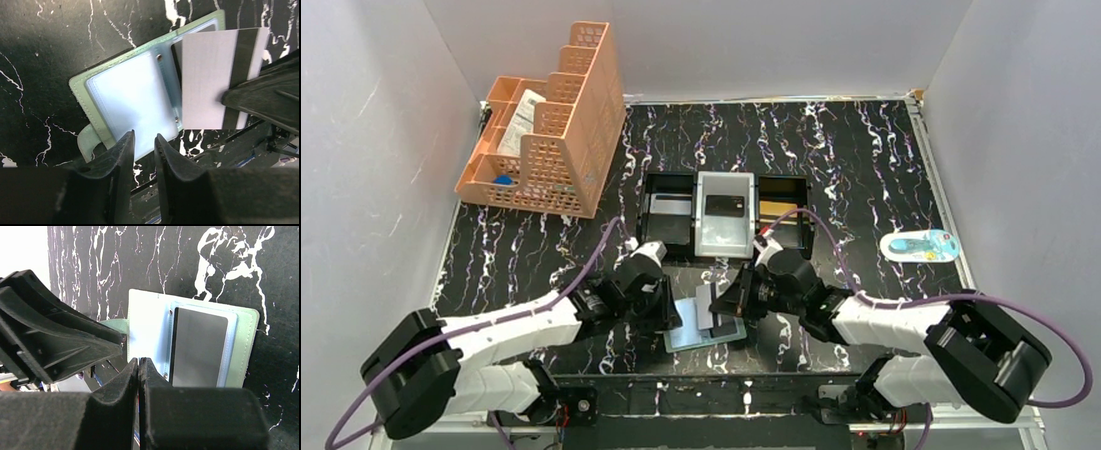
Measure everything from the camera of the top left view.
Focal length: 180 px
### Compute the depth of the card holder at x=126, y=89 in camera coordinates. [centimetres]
About 15.4 centimetres

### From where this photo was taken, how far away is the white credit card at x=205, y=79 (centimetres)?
About 13.5 centimetres

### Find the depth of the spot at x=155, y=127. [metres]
About 0.183 metres

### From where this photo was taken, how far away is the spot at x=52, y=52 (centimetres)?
About 12.6 centimetres

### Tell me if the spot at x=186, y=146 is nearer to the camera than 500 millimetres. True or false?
True

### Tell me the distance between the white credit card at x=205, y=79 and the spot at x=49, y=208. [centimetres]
About 12.8 centimetres

